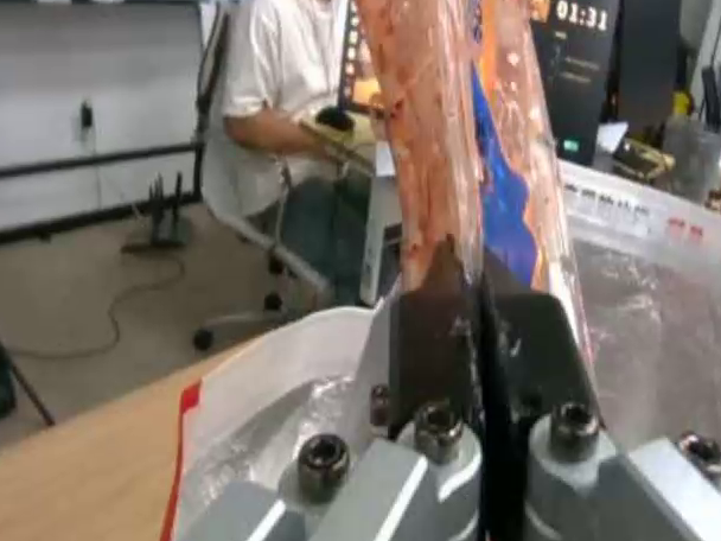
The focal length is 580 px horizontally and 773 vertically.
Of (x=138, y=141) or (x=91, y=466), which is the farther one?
(x=138, y=141)

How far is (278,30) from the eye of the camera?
182.5 centimetres

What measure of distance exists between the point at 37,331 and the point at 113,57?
1.046 m

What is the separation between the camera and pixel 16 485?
0.562 meters

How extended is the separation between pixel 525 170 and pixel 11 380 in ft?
6.794

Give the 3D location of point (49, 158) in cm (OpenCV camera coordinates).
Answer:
(-136.4, -37.0, 267.7)

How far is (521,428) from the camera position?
0.097 m

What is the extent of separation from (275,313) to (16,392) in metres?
0.907

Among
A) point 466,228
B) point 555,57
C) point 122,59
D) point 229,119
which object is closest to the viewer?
point 466,228

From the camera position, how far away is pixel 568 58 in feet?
4.178

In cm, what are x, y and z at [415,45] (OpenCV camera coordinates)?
(1.3, -3.8, 13.1)

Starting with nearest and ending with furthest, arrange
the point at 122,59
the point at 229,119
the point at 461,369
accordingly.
the point at 461,369, the point at 229,119, the point at 122,59

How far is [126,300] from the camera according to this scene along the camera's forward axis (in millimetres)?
2442

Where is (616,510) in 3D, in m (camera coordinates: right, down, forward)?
(0.037, 0.026, 0.080)

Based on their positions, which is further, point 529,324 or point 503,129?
point 503,129

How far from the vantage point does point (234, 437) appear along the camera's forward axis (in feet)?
0.727

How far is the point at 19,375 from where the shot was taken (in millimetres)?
1970

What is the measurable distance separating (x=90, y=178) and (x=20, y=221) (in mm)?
322

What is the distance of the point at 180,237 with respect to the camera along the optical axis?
2929mm

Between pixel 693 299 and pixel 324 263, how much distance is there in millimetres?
1629

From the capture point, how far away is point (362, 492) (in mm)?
81

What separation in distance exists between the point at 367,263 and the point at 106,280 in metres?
1.483

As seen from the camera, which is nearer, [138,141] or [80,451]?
[80,451]
